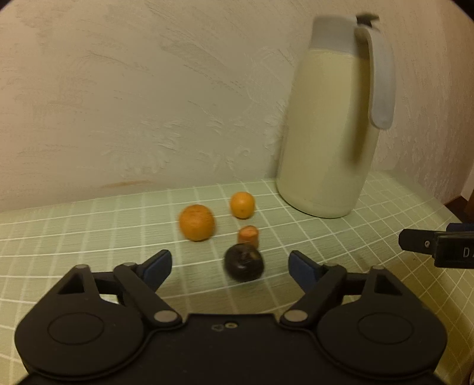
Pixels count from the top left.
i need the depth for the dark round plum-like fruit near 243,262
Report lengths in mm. The distance between the lens and the dark round plum-like fruit near 243,262 is 183mm.
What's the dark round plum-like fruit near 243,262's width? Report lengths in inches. The breadth of the dark round plum-like fruit near 243,262 is about 1.4in.
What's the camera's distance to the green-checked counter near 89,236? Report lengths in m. Seen from the camera, the green-checked counter near 89,236 lies at a depth of 0.217m.
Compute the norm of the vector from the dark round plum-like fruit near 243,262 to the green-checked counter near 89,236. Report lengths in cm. From the dark round plum-like fruit near 243,262 to the green-checked counter near 89,236 it is 18.0cm.
